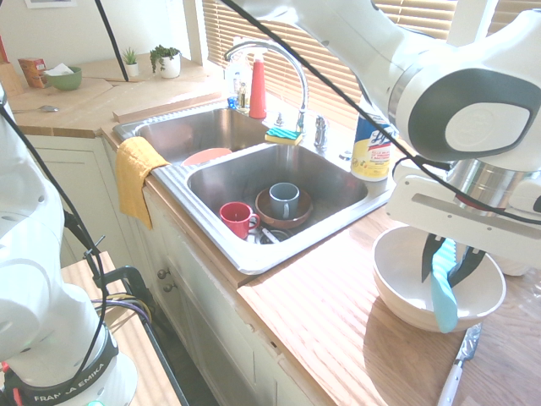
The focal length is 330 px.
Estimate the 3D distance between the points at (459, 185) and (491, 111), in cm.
11.8
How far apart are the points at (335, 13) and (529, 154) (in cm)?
22.9
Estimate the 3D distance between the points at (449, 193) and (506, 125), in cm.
12.9
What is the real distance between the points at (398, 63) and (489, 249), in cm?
24.8
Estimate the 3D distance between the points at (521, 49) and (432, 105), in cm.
8.1
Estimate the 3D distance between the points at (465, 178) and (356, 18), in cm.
20.4
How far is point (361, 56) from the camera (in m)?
0.359
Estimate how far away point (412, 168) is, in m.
0.415
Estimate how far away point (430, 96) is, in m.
0.274
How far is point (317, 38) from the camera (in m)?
0.343
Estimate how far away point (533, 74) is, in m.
0.270
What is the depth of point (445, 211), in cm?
40.6
